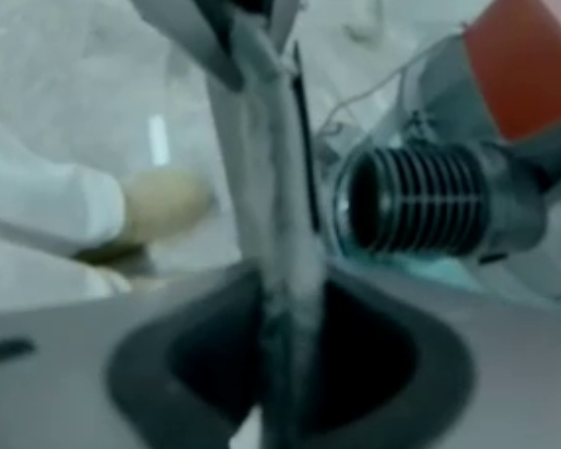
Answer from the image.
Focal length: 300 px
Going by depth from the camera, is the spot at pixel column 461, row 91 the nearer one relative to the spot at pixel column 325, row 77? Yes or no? Yes.
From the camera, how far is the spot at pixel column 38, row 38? 505 millimetres.
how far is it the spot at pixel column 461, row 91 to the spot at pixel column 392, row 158 97 millimetres.
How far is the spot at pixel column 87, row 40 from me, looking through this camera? 527 millimetres.
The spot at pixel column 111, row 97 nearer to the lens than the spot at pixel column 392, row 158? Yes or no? No.
